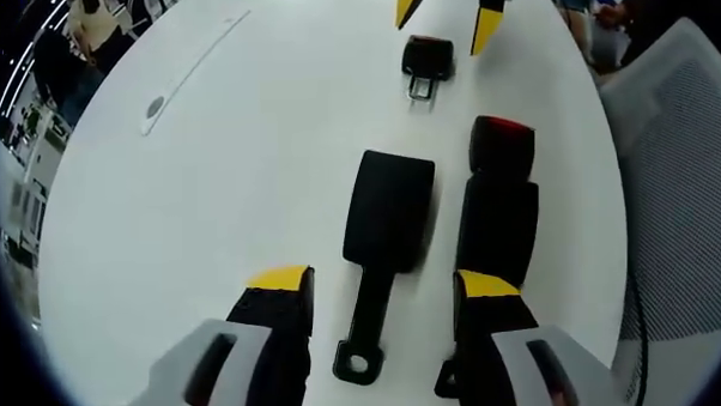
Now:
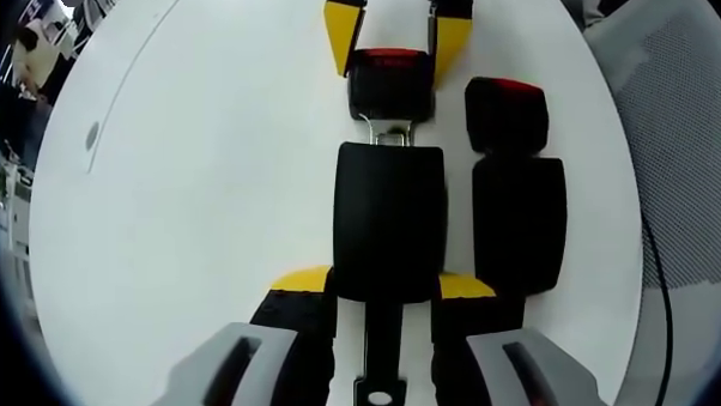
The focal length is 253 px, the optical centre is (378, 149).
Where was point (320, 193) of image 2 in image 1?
[348, 181]
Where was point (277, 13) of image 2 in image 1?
[338, 40]
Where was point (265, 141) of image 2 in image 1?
[314, 137]
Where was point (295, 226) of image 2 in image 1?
[323, 202]
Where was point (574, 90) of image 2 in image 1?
[575, 138]
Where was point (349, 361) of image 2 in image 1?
[335, 318]
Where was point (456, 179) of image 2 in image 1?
[454, 191]
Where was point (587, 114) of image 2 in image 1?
[584, 160]
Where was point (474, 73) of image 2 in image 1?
[487, 113]
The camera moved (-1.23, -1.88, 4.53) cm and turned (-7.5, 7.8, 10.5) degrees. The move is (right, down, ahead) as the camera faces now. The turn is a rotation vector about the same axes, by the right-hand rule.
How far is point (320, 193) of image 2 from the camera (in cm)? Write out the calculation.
Same point in image 1: (348, 181)
Lens distortion: small
Corrected for the turn = (348, 181) rotated by (7.5, -7.8, -10.5) degrees = (316, 156)
Parallax in y = 156 - 193 = -37 px
Pixels from centre = 156 - 149 = 7 px
Depth = (focal length · move down - pixels from centre · move ahead) / parallax = (253 · (-1.88) - 7 · 4.53) / (-37) = (-475.64 - 31.71) / (-37) = -507.35 / (-37) = 13.7 cm
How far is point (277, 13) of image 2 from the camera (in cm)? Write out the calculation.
Same point in image 1: (338, 40)
Lens distortion: too large to triangulate
Depth by eye ≈ 20.2 cm
